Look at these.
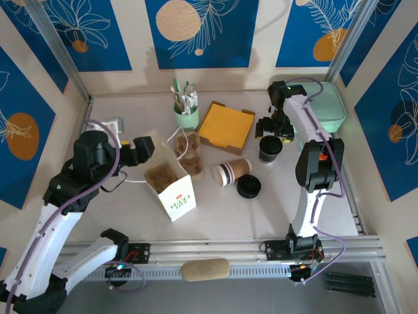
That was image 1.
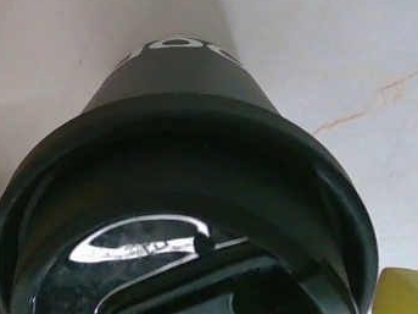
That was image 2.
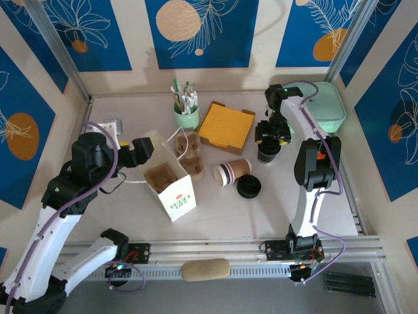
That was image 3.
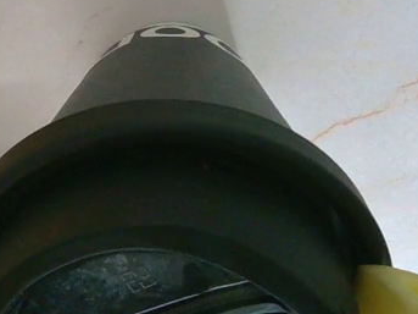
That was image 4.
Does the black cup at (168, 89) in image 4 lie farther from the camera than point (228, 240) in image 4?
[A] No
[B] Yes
B
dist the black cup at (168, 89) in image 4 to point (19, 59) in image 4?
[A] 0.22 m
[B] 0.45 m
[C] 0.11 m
C
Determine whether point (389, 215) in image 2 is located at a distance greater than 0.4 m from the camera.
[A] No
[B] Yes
A
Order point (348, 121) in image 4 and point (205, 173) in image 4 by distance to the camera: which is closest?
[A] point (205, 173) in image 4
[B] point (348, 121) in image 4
A
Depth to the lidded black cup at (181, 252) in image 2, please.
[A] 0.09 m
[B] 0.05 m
A
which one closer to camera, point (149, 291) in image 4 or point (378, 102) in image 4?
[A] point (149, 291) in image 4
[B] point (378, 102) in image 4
A
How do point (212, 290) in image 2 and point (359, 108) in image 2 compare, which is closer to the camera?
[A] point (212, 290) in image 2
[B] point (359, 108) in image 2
A
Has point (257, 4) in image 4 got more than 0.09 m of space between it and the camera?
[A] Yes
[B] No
A
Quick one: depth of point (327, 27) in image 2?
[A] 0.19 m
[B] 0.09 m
A
